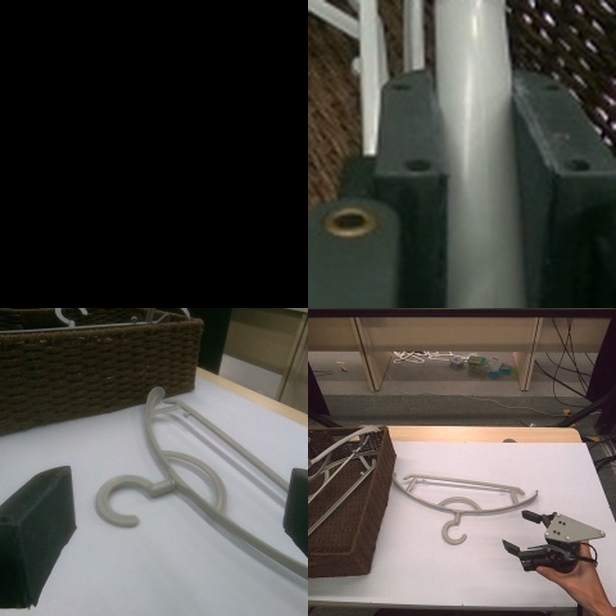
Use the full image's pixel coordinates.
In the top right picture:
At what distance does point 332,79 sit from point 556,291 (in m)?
0.263

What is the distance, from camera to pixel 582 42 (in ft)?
0.916

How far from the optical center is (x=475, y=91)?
101mm

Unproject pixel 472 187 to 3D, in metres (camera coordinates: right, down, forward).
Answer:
(0.001, 0.005, 0.093)

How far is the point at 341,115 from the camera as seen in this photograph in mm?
317

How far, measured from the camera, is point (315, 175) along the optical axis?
29.3 cm

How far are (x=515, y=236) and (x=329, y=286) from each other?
3.6 cm

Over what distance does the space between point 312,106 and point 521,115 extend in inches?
9.46

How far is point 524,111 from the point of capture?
9.4 centimetres

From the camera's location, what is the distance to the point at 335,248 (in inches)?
2.64

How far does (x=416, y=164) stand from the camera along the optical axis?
80 millimetres

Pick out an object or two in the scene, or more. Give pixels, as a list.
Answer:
- grey hanger (480, 33)

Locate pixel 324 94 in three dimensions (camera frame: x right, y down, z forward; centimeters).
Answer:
(-7.2, -3.1, 32.2)

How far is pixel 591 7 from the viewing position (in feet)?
0.866
